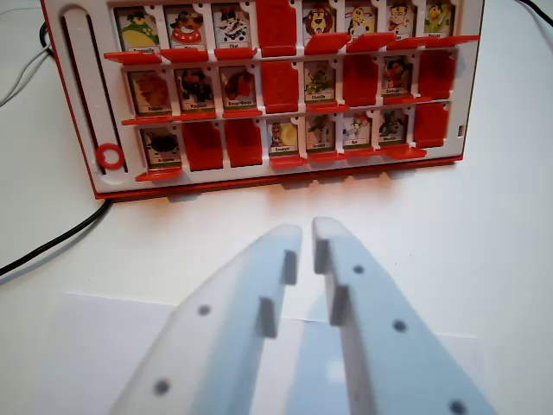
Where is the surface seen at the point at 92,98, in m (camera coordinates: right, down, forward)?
(-0.131, -0.070, 0.210)

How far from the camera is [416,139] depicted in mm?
256

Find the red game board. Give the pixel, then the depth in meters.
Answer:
(78,104), 0.209 meters

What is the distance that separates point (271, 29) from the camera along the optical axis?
0.21 metres

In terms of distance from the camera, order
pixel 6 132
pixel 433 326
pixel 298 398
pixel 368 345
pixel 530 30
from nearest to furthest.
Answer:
1. pixel 368 345
2. pixel 298 398
3. pixel 433 326
4. pixel 6 132
5. pixel 530 30

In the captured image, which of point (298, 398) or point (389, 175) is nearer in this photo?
point (298, 398)

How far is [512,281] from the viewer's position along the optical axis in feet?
0.76

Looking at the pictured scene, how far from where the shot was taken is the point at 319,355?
20.0 cm

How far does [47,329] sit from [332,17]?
11.60 inches

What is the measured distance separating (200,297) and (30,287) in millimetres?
215

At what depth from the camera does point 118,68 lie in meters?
0.21

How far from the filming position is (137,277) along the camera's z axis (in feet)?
0.72

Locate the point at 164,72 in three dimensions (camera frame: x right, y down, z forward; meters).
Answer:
(-0.082, -0.090, 0.214)

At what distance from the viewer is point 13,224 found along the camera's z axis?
22.8 centimetres

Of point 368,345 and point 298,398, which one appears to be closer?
point 368,345

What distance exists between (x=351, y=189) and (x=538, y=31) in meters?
0.34

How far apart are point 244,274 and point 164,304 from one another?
0.16 meters

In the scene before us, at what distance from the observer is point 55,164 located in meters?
0.25
